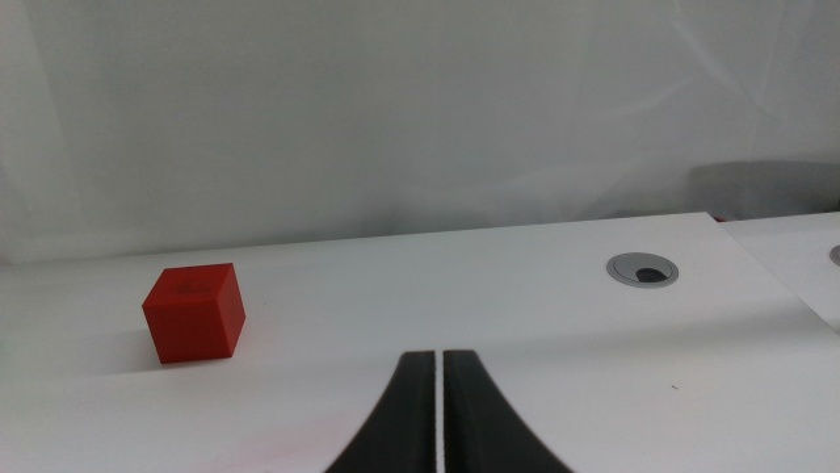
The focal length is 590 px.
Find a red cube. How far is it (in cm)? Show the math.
Position in the image: (194, 313)
Endpoints: (145, 318), (244, 309)
Size in the image = √((244 − 145)² + (318 − 309)²) = 99 px
Physical size ≈ 7.0 cm
Depth = focal length × physical size / size in the image = 590 × 7.0 / 99 = 41.7 cm
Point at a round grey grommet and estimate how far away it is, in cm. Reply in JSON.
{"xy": [645, 271], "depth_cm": 49.6}
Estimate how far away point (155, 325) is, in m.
0.409
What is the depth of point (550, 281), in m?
0.489
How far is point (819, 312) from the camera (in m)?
0.455
